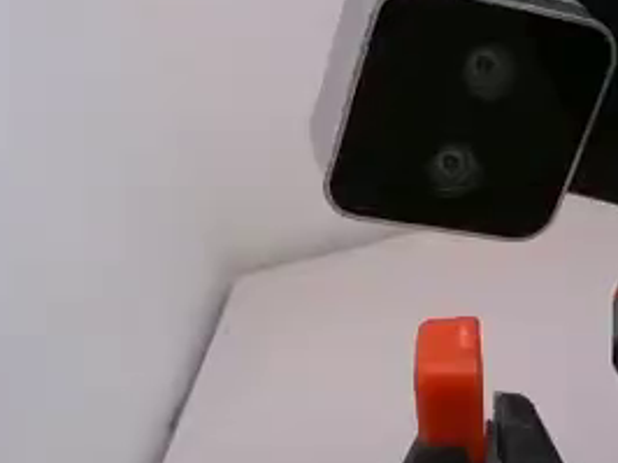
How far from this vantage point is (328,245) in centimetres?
104.7

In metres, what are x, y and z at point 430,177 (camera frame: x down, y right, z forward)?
(-0.009, 0.020, 0.148)

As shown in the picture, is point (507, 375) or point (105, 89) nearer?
point (507, 375)

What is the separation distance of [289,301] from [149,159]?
0.663ft

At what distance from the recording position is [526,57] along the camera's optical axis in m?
0.140

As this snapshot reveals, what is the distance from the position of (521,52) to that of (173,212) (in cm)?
84.7

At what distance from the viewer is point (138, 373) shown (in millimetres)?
832

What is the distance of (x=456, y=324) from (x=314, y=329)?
0.829 meters

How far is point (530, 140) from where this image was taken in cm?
14.7

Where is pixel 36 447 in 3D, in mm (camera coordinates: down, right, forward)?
(144, -180, 679)

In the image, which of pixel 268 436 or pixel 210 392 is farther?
pixel 210 392

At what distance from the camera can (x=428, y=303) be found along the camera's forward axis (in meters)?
0.872

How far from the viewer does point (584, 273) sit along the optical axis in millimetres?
819

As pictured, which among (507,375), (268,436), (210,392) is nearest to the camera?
(507,375)

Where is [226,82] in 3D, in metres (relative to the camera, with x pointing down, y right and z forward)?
(-0.158, -0.085, 0.975)

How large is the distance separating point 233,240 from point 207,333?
12.0 centimetres

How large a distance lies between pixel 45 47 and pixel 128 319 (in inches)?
9.60

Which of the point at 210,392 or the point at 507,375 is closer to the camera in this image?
the point at 507,375

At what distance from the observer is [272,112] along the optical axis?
98.3cm

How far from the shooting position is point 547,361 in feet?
2.386

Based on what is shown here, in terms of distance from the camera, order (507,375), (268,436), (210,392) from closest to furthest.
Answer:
(507,375)
(268,436)
(210,392)

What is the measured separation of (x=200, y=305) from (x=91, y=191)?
8.13 inches

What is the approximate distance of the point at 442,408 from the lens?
3.20 inches
